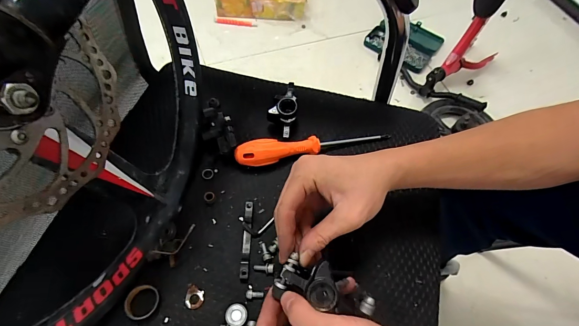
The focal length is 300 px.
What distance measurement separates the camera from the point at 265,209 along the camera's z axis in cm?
36.0

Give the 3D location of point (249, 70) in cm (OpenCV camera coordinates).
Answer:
(-15.3, -34.7, 114.1)

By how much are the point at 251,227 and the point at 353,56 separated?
989 mm

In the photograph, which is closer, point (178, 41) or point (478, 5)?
point (178, 41)

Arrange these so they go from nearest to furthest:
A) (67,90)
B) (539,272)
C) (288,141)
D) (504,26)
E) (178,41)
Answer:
(67,90) < (178,41) < (288,141) < (539,272) < (504,26)

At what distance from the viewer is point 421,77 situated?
1.093 metres

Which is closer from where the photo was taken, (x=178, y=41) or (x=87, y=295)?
(x=87, y=295)

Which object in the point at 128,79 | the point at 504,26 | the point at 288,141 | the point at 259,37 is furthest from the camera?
the point at 504,26

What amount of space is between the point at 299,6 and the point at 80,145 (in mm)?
1126

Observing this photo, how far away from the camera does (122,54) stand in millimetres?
435

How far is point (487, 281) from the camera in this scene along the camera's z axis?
2.511 feet

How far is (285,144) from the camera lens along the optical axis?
1.242 ft

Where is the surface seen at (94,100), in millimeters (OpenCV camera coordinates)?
(-148, -47, 226)

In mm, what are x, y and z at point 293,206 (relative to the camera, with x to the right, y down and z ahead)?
(3, 38, 257)

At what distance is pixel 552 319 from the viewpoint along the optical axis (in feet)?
2.384

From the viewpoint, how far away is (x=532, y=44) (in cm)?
135.9

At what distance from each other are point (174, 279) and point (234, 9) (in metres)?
1.146

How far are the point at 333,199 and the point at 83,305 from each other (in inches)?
9.83

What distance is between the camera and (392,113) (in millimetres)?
441

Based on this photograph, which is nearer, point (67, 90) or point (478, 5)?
point (67, 90)

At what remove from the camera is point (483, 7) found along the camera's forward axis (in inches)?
34.03

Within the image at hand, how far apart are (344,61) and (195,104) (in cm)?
90.6

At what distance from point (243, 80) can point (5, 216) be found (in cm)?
34.8
